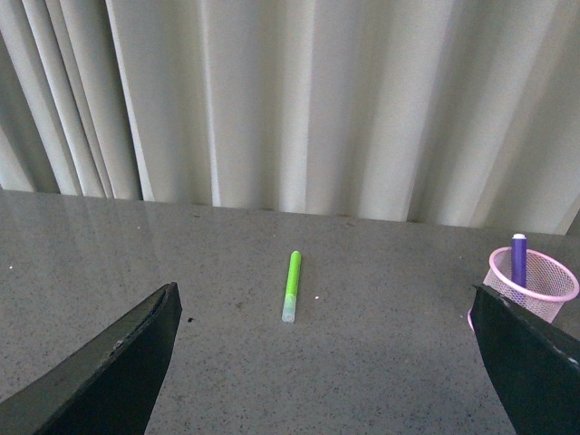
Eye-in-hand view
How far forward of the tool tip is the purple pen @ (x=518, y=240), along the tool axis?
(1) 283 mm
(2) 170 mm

(1) 283 mm

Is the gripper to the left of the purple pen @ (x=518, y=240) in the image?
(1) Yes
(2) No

(1) Yes

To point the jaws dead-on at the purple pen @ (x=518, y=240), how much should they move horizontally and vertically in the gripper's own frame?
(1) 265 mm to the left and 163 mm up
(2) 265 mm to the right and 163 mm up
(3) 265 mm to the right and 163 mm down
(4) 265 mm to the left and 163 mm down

(3) 265 mm to the right and 163 mm down

